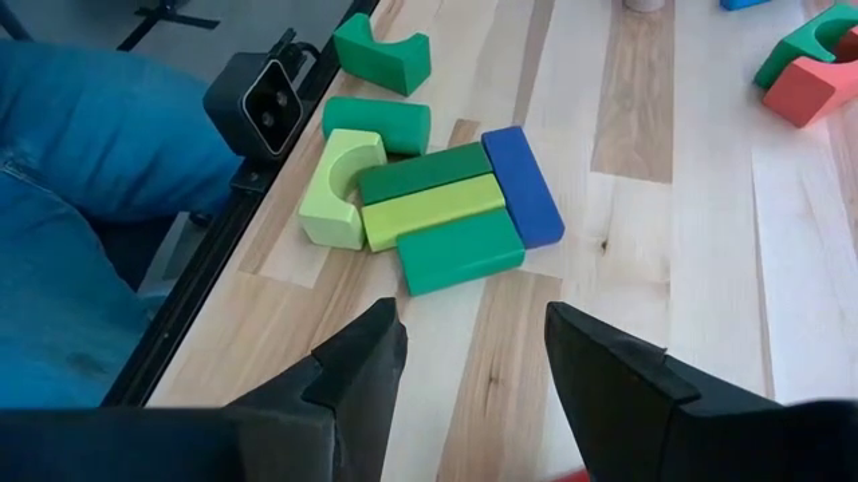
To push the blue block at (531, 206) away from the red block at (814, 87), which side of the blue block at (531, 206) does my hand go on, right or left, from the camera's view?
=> right
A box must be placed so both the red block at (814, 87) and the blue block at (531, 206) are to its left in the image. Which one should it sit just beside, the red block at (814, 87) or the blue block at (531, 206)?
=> the red block
